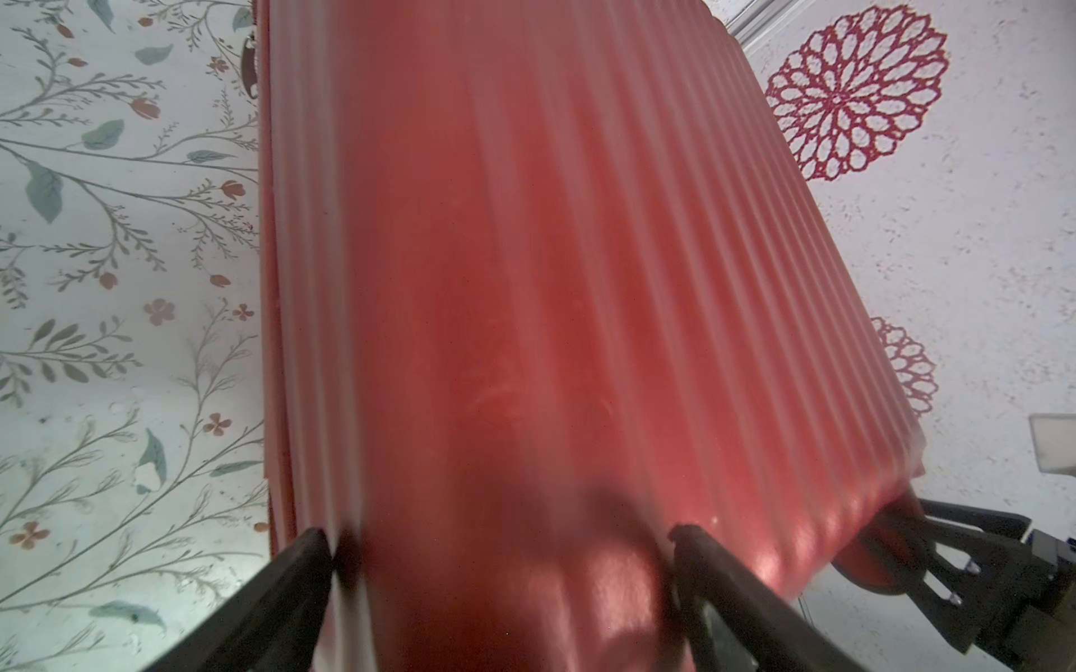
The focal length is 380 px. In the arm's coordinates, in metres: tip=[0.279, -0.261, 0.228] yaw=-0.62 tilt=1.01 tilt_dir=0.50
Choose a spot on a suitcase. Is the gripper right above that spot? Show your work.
Suitcase: at (524, 292)
Spot straight below the gripper: (512, 545)
Error right in the image ≈ -0.010 m (measured parallel to the ground, though from here the point appears right of the landing spot)
Error up in the image ≈ 0.055 m
Image right, in the arm's axes = (cos(yaw), sin(yaw)) = (cos(-0.62), sin(-0.62)) = (0.814, -0.581)
Image up, in the arm's axes = (-sin(yaw), cos(yaw)) = (0.581, 0.814)
Move = error right · image right + error up · image up = -0.010 · (0.814, -0.581) + 0.055 · (0.581, 0.814) = (0.024, 0.051) m
Goal = tip + move = (0.279, -0.261) + (0.024, 0.051) = (0.303, -0.210) m
Distance to move = √(0.024² + 0.051²) = 0.056 m
Lined up (within 0.02 m)? 0.056 ≥ 0.02, so no
